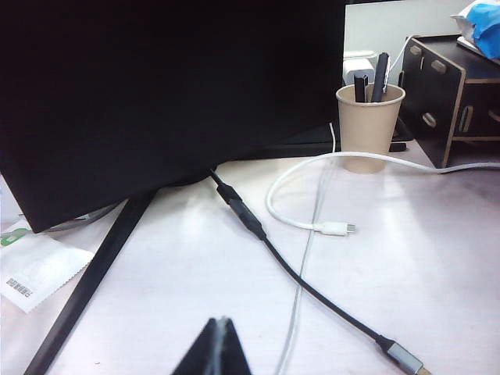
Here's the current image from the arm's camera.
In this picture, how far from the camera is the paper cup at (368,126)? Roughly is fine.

404 millimetres

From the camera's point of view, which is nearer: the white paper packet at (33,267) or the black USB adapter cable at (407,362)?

the black USB adapter cable

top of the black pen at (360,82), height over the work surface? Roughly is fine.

119 millimetres

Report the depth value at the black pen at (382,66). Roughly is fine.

421 millimetres

